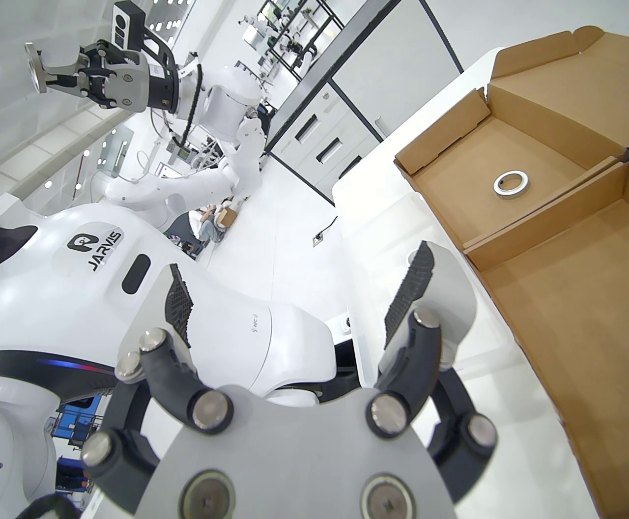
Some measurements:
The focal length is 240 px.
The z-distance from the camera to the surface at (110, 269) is 0.3 m.
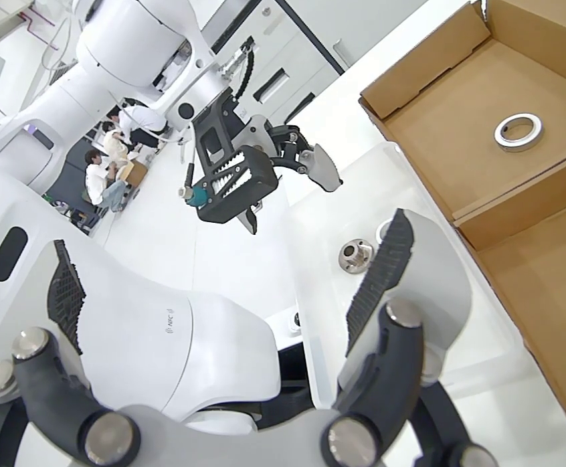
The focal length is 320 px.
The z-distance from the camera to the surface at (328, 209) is 0.5 m.
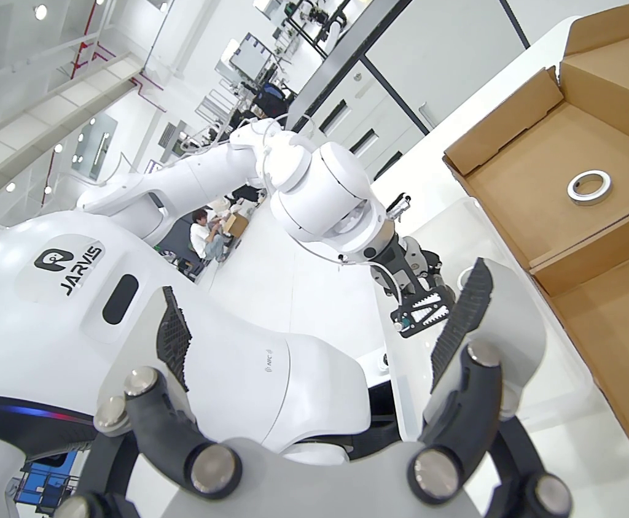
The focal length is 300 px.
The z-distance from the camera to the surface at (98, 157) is 5.6 m.
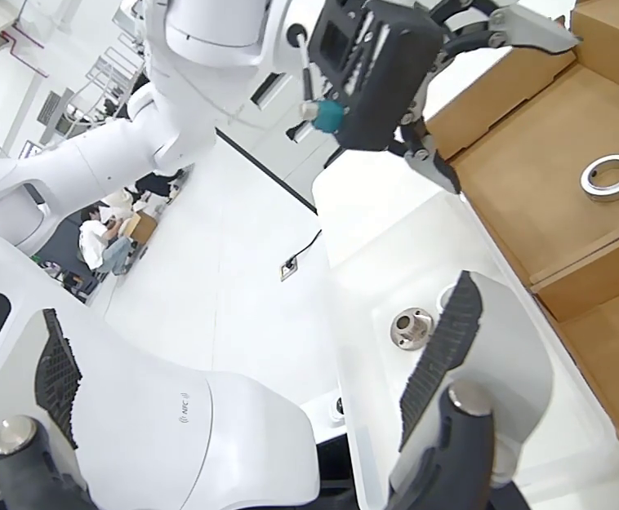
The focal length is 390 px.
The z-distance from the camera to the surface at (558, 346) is 0.3 m.
